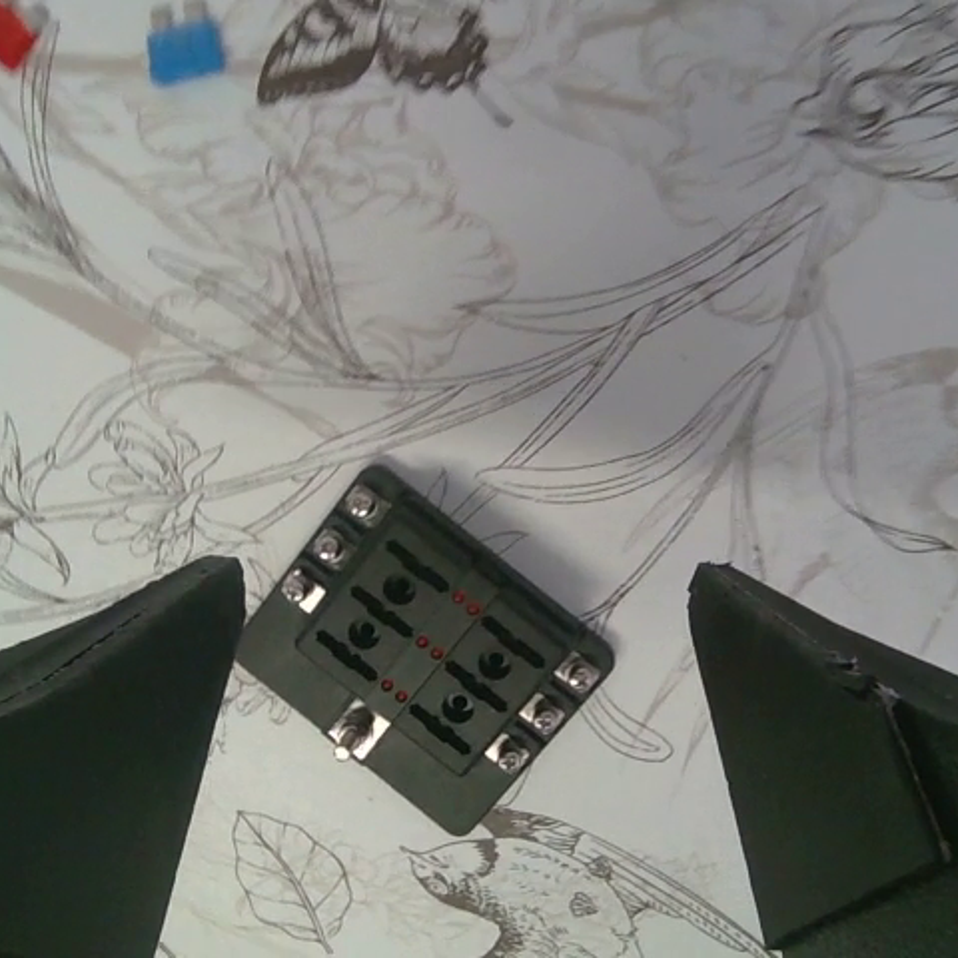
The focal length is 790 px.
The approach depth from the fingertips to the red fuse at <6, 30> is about 14.7 centimetres.
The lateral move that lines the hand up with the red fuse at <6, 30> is 12.2 centimetres left.
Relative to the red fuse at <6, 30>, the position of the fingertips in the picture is lower.
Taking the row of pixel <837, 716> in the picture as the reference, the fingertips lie above it.
